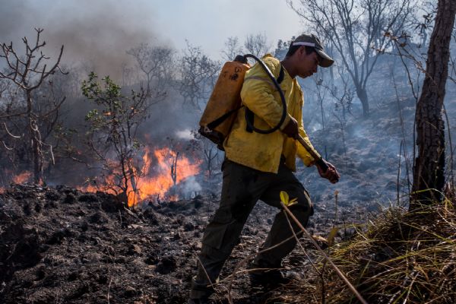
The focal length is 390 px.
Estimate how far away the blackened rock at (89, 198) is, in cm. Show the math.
Endpoints: (78, 197), (98, 200)
Physical size ≈ 33.4 cm
Size in the image = sqrt((98 - 78)^2 + (200 - 197)^2) = 20 px
Depth = focal length * physical size / size in the image = 390 * 33.4 / 20 = 651.3 cm
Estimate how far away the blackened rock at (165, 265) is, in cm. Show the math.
Endpoints: (156, 266), (177, 266)
Physical size ≈ 19.0 cm
Size in the image = 177 - 156 = 21 px
Depth = focal length * physical size / size in the image = 390 * 19.0 / 21 = 352.9 cm
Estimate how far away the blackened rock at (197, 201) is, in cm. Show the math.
Endpoints: (198, 194), (198, 208)
Physical size ≈ 31.7 cm
Size in the image = 208 - 194 = 14 px
Depth = focal length * physical size / size in the image = 390 * 31.7 / 14 = 883.1 cm
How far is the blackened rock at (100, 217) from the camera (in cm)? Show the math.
Endpoints: (89, 216), (108, 219)
Physical size ≈ 26.4 cm
Size in the image = sqrt((108 - 89)^2 + (219 - 216)^2) = 19 px
Depth = focal length * physical size / size in the image = 390 * 26.4 / 19 = 541.9 cm
